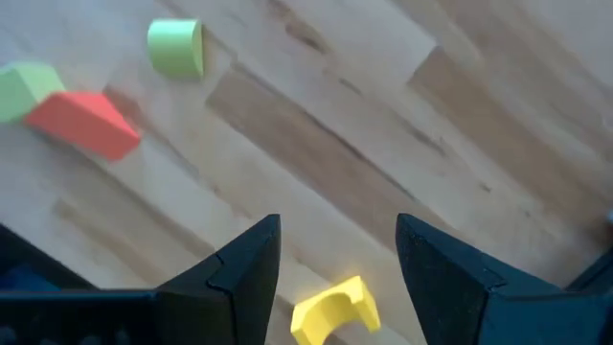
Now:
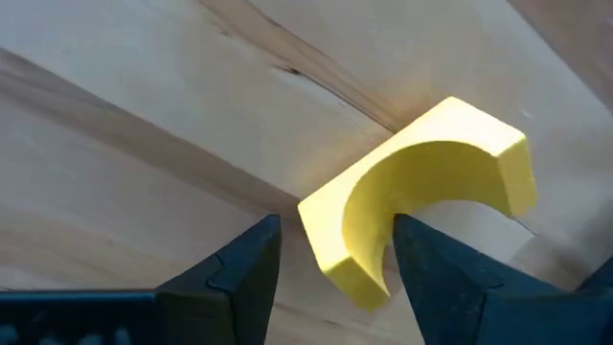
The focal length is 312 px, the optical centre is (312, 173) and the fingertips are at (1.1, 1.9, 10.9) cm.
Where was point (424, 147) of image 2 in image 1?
[340, 294]
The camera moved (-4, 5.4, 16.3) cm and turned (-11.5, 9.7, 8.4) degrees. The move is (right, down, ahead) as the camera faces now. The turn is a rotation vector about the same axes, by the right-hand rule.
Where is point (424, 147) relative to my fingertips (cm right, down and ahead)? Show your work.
In image 1: (340, 294)
Lens distortion: small
Corrected for the turn = (340, 294) rotated by (11.5, -9.7, -8.4) degrees = (299, 225)
Disparity in x = 299 - 424 = -125 px
Pixels from centre = 299 - 312 = -13 px
Depth = (focal length · move right - pixels from centre · move ahead) / disparity = (312 · (-4) - (-13) · 16.3) / (-125) = (-1248 - (-211.9)) / (-125) = -1036.1 / (-125) = 8.3 cm
Right of the camera = (x - centre x) · depth / focal length = (424 - 312) · 8.3 / 312 = 3.0 cm
Down from the camera = (y - centre y) · depth / focal length = (147 - 173) · 8.3 / 312 = -0.7 cm
From the fingertips = (right, down, depth) - fingertips = (3.0, -0.7, 8.3) - (1.1, 1.9, 10.9) = (1.9, -2.6, -2.6) cm
Would the fingertips close on that exact spot? no
